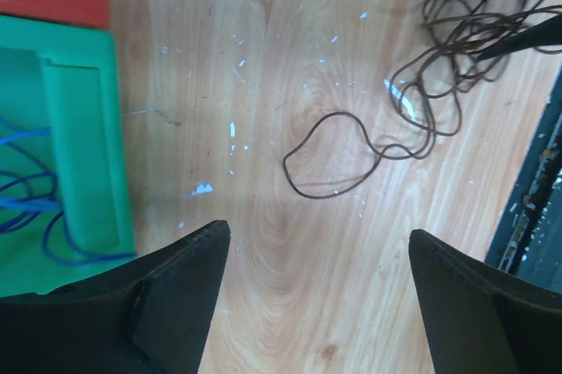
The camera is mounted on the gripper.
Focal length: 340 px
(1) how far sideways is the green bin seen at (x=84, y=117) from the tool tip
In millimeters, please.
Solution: 104 mm left
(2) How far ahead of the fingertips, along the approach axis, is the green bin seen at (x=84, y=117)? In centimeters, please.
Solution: 3.6 cm
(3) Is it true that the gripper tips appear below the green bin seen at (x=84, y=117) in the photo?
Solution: yes
